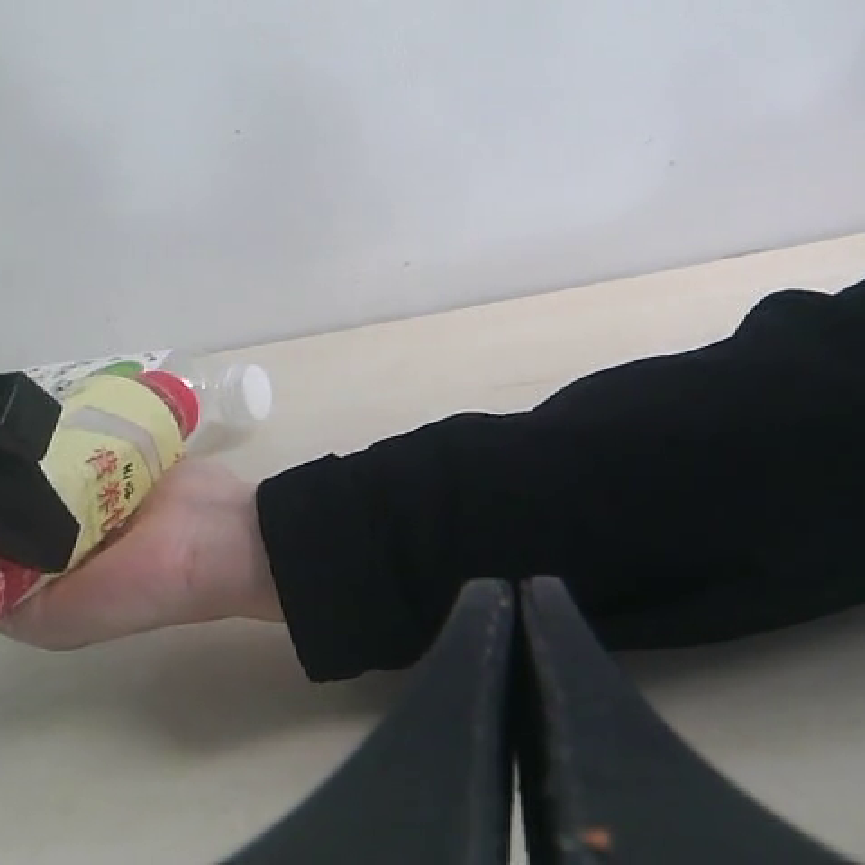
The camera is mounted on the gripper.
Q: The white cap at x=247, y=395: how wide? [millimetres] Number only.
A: 31
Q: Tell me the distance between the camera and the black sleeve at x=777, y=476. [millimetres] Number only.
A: 291
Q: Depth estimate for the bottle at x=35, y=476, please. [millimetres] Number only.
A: 277
